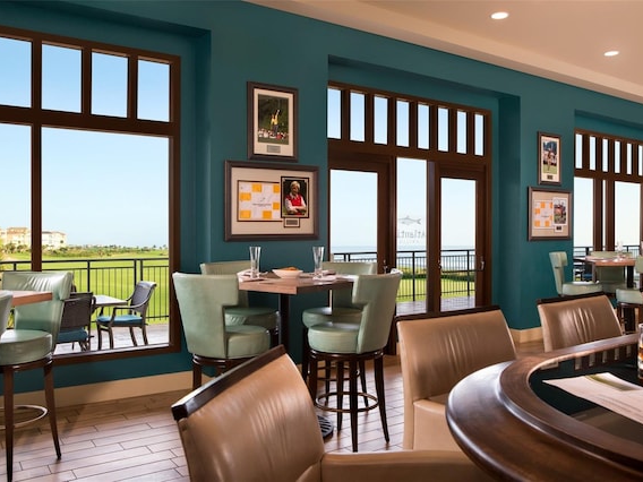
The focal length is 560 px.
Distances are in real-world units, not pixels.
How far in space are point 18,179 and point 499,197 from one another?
16.9 feet

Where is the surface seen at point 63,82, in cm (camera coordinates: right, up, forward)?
(-191, 118, 418)

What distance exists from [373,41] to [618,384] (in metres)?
4.55

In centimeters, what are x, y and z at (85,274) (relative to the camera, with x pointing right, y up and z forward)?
(-281, -40, 670)

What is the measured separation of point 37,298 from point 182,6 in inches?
98.1

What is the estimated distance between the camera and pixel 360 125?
18.5 feet

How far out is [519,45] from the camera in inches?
242

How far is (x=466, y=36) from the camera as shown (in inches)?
226

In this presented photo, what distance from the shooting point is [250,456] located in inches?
40.8

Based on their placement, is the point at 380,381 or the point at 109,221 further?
the point at 109,221

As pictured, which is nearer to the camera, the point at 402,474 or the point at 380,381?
the point at 402,474

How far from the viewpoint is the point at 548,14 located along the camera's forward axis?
5.21 m

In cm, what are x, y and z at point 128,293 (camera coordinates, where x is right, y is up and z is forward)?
(-232, -63, 678)

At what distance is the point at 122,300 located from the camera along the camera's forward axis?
557cm

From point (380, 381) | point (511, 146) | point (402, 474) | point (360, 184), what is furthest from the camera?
point (511, 146)

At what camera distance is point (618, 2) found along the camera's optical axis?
495 centimetres

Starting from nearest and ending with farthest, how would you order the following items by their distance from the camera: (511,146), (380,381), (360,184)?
1. (380,381)
2. (360,184)
3. (511,146)

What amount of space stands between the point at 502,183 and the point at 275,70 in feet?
11.3

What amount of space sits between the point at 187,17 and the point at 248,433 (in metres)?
3.95

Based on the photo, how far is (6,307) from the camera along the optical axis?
2.38m

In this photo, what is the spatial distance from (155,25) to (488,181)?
4205 millimetres

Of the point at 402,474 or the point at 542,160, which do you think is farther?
the point at 542,160

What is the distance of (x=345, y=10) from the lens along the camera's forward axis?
479 cm
